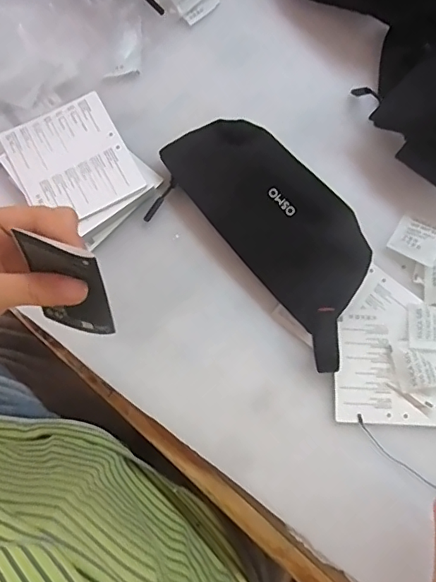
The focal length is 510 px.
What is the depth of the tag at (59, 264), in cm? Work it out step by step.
Endpoints: (12, 229), (113, 333)
Physical size ≈ 8.3 cm
Size in the image = √((113 - 12)² + (333 - 229)²) = 145 px
Distance from the camera = focal length · physical size / size in the image = 510 · 8.3 / 145 = 29.2 cm
